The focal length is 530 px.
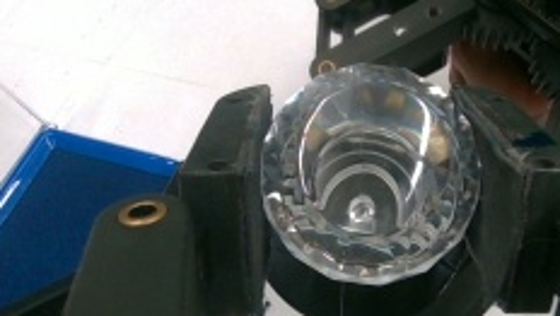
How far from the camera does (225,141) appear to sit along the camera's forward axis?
0.09m

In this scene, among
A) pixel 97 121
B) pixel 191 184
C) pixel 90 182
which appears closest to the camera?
pixel 191 184

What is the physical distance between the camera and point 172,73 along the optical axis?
0.945ft

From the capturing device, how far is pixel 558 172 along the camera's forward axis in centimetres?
7.4

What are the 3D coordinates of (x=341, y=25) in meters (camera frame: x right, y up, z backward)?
(0.018, 0.039, -0.154)

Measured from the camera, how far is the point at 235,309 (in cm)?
8.8

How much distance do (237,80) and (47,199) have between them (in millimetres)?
108

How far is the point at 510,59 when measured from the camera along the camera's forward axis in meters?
0.15

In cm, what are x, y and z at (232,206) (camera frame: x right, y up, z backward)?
(-0.7, -0.7, -8.2)

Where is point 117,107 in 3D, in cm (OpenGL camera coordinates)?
(-8.2, 2.6, -27.7)

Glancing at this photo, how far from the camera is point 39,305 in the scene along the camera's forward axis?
0.247 ft

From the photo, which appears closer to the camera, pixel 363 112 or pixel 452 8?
pixel 363 112

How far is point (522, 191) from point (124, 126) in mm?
225

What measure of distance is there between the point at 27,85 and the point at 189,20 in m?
0.09

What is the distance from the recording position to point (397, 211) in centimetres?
9.3

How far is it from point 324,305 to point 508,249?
0.04 m

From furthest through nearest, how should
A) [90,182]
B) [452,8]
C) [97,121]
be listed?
[97,121] → [90,182] → [452,8]

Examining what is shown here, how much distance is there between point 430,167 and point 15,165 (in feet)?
0.67

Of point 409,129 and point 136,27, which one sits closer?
point 409,129

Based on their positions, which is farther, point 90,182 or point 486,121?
point 90,182

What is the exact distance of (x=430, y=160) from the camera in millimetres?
93

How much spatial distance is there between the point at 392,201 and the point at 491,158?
0.02m

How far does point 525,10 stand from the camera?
5.28 inches
